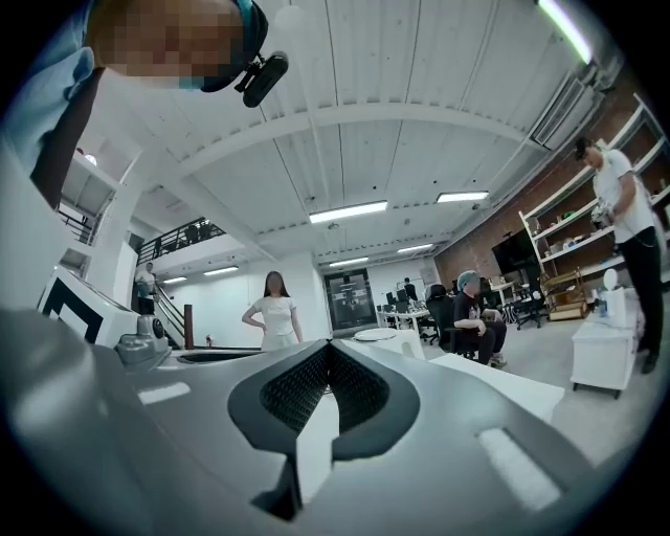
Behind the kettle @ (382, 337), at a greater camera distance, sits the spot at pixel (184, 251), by 9.3 ft.
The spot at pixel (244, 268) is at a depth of 13.8 ft.
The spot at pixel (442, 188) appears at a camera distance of 8.2 ft.
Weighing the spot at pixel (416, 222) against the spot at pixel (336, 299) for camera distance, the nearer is the spot at pixel (416, 222).
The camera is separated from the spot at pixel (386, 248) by 15.7 ft.
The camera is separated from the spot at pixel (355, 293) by 16.7 ft.
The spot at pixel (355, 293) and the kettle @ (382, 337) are 15.7 ft apart.
